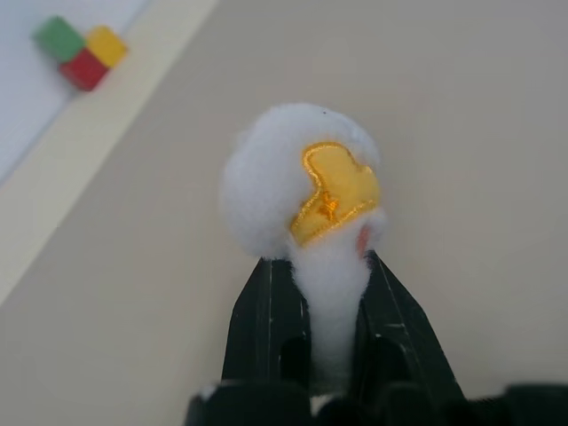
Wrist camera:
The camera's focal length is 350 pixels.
Does pixel 321,345 lie beyond 3.4 in of the camera?
=> Nope.
How far into the scene is pixel 379,219, counting from the camera (inches)? Digits only.
=> 2.9
How far away does pixel 290,177 sit from the point where this was shot (inches)? Digits only.
=> 2.8
